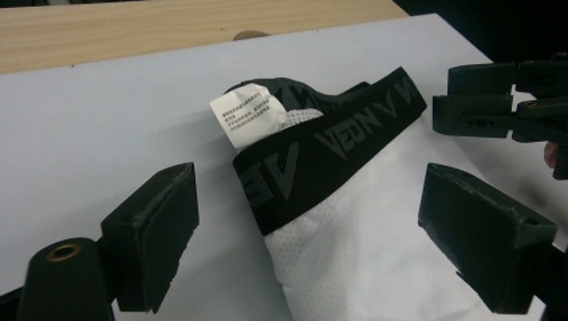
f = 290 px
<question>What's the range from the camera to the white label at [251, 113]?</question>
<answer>0.138 metres</answer>
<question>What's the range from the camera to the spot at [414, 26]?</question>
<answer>0.335 metres</answer>
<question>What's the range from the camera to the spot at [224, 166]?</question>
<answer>0.168 metres</answer>
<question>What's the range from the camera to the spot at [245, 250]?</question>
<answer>0.143 metres</answer>
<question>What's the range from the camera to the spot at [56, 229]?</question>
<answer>0.128 metres</answer>
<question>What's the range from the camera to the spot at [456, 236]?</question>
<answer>0.081 metres</answer>
